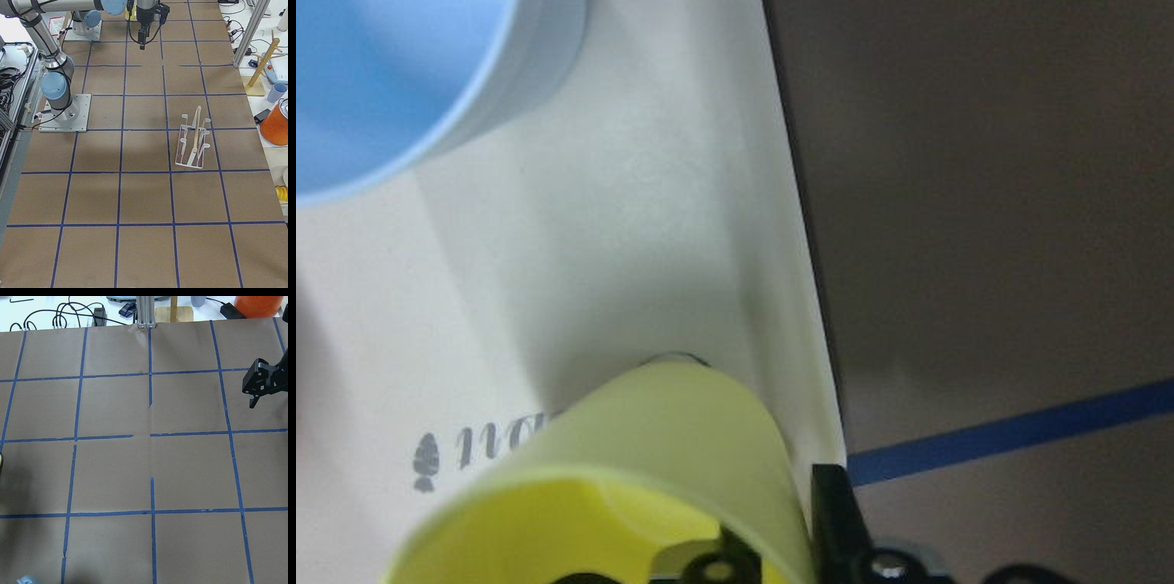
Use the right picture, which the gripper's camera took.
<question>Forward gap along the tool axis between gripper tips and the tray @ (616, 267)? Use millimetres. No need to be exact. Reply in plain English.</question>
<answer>The forward distance from the fingertips along the approach axis to the tray @ (616, 267) is 30 millimeters.</answer>
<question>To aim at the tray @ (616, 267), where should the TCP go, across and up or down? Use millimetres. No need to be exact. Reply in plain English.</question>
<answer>In the plane normal to the approach direction, the tool must move to align with the tray @ (616, 267) by 42 millimeters left and 51 millimeters up.</answer>
